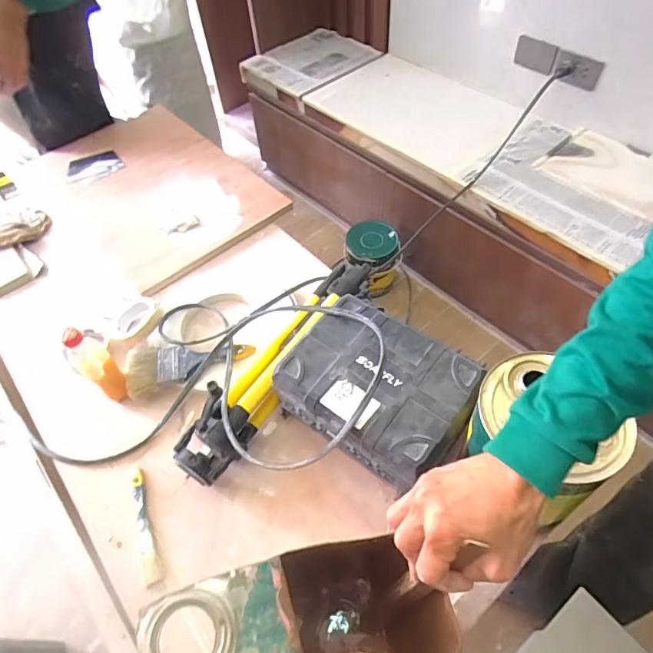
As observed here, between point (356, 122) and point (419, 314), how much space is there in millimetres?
715

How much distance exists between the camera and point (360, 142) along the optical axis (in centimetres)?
141.7

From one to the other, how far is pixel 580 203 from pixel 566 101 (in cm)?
34.7

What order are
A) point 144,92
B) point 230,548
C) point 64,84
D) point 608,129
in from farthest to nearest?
point 144,92
point 608,129
point 64,84
point 230,548

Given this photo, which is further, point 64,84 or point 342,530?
point 64,84

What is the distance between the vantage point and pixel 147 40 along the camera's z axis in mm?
1487

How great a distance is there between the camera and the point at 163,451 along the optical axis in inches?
29.14

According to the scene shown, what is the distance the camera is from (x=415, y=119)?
5.000ft

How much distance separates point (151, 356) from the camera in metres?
0.801

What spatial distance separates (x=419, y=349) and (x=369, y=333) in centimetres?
7.8

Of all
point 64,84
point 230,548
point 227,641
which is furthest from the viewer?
point 64,84

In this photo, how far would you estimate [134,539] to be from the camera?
0.651 meters

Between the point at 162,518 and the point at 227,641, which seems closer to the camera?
the point at 227,641

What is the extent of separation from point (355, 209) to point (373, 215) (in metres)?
0.090

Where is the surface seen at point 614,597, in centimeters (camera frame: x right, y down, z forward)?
(51.4, 48.2, 80.3)

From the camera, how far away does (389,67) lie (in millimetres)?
1541

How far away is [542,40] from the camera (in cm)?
120.8

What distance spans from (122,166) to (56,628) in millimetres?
1019

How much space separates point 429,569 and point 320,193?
1.609 metres

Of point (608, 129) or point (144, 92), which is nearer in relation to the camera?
point (608, 129)

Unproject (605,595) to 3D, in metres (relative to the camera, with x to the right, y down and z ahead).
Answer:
(0.499, 0.481, 0.806)

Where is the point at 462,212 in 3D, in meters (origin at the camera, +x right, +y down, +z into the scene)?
(0.372, -0.313, 1.238)

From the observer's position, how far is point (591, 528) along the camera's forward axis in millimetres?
771
